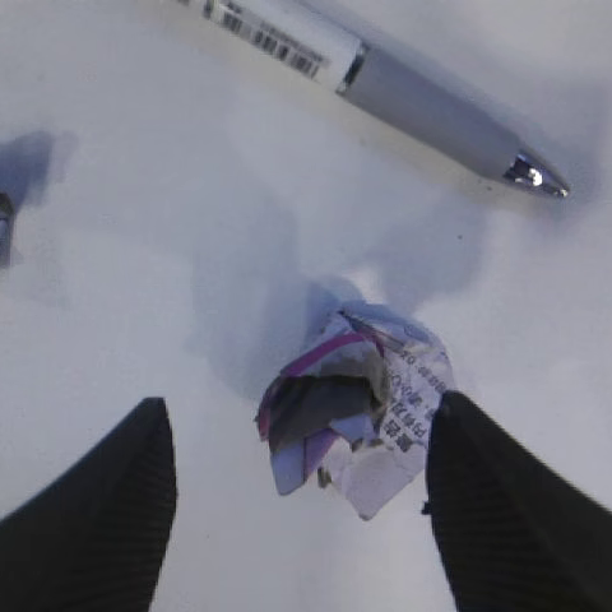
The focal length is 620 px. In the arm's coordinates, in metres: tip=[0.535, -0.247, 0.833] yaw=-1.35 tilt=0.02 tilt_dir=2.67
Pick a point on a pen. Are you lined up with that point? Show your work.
Pen: pixel (288, 31)
Going straight down, the gripper lands at: (297, 374)
Error right in the picture ≈ -0.003 m
Error up in the picture ≈ 0.066 m
Picture right, in the arm's axes = (cos(yaw), sin(yaw)) = (cos(-1.35), sin(-1.35)) = (0.219, -0.976)
Picture up, in the arm's axes = (-sin(yaw), cos(yaw)) = (0.976, 0.219)
Move = error right × picture right + error up × picture up = -0.003 × (0.219, -0.976) + 0.066 × (0.976, 0.219) = (0.064, 0.017) m
Target = tip + move = (0.535, -0.247) + (0.064, 0.017) = (0.599, -0.230) m
Length of the move = √(0.064² + 0.017²) = 0.066 m
Lined up (within 0.02 m)? 0.066 ≥ 0.02, so no
